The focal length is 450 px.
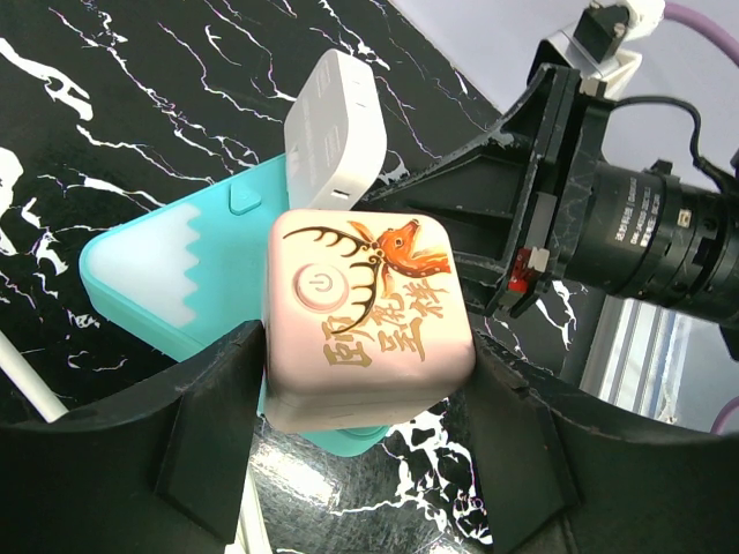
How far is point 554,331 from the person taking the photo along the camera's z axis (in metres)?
0.340

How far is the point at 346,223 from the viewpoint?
13.4 cm

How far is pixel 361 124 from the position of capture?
0.158 meters

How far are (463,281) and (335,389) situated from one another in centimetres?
12.4

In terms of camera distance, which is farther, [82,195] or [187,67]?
[187,67]

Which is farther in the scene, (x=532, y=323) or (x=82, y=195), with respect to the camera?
(x=532, y=323)

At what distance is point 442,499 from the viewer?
26.9 centimetres

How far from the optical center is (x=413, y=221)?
0.140 metres

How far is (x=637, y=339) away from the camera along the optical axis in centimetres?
38.4

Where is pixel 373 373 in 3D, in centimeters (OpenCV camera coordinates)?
(0.1, 2.4, 11.5)

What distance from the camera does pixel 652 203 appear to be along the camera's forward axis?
0.608ft

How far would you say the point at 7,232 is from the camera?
0.637 ft

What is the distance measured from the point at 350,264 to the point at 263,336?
3.5 cm

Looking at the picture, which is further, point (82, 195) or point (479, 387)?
point (82, 195)

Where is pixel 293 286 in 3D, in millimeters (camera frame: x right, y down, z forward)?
(-21, 1, 120)

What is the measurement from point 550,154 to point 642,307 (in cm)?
28.0

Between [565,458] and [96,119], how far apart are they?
0.247m
